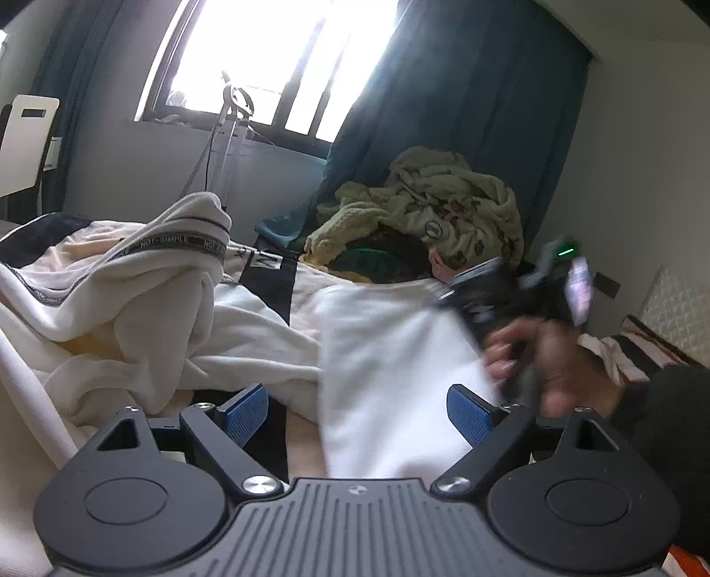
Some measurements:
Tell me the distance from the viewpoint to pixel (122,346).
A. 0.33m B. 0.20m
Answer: B
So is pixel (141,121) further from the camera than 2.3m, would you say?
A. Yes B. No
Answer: B
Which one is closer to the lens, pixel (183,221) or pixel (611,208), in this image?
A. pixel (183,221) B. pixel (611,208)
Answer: A
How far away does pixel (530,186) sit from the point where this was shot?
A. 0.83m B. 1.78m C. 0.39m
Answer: B
